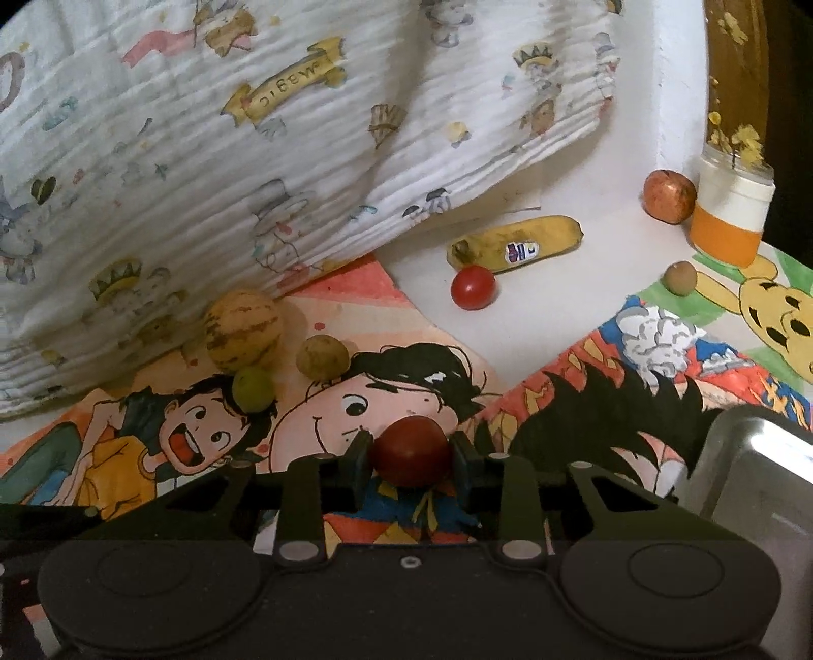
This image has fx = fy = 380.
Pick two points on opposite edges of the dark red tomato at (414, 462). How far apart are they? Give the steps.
Actual size ≈ 2.7 cm
Edges: (394, 422), (427, 487)
Size in the image = √((427 − 394)² + (487 − 422)²) = 73 px
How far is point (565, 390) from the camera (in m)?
0.189
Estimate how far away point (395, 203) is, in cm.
23.7
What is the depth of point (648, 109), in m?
0.312
